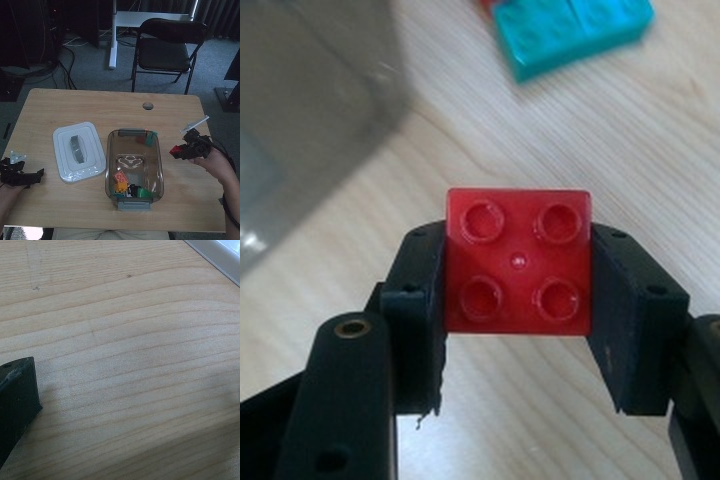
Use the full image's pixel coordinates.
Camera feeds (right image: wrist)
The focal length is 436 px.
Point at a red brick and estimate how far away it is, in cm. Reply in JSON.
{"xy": [519, 260], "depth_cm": 10.2}
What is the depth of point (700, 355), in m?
0.067
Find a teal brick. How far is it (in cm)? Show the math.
Pixel: (571, 31)
Edge pixels: (499, 40), (632, 40)
Span in pixels = 632 - 499 = 133 px
True span ~ 6.2 cm
Depth = focal length * true span / span in pixels = 436 * 6.2 / 133 = 20.3 cm
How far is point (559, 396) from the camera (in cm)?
17.8
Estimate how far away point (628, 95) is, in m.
0.201
